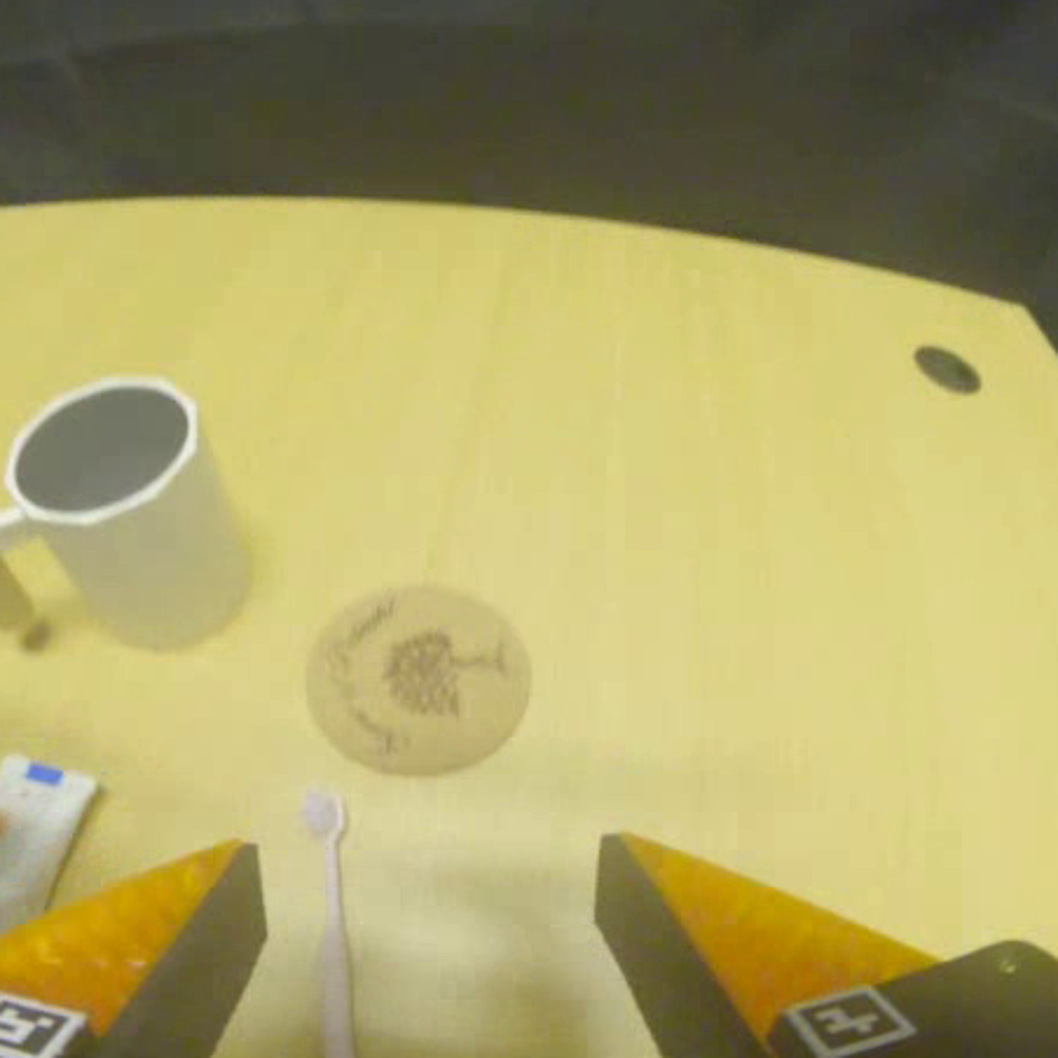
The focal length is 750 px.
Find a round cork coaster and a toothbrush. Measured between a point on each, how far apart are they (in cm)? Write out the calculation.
Round cork coaster: at (422, 665), depth ≈ 31.6 cm
Toothbrush: at (317, 801), depth ≈ 27.6 cm
Gap across the image ≈ 6.9 cm
Depth gap = 31.6 - 27.6 = 4.0 cm
Straight-line distance = √(gap across the image² + depth gap²) = √(6.9² + 4.0²) = 8.0 cm
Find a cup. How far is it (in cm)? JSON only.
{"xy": [162, 595], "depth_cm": 28.9}
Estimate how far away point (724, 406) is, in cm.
44.4
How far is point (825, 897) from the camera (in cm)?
23.1
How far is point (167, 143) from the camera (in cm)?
61.0
